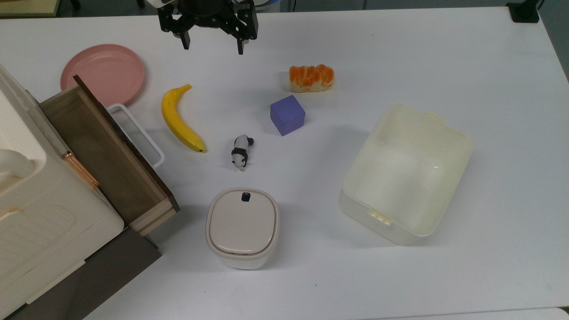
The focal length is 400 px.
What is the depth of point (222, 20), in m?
0.602
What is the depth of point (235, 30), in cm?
62.1
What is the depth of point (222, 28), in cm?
61.0
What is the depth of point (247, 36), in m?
0.638
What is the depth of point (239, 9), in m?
0.587
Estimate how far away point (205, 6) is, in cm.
54.3
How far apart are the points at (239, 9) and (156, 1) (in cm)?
14.0
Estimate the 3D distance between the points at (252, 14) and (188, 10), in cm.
10.1
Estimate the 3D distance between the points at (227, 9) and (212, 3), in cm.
4.2
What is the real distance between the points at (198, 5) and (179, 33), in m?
0.111
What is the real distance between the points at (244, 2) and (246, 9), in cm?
1.6
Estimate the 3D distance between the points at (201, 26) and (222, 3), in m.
0.075
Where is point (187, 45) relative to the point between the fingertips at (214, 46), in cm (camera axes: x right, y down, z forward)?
-4.4, 0.2, -1.1
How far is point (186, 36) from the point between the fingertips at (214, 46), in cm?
4.8
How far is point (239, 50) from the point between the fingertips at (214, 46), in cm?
4.9
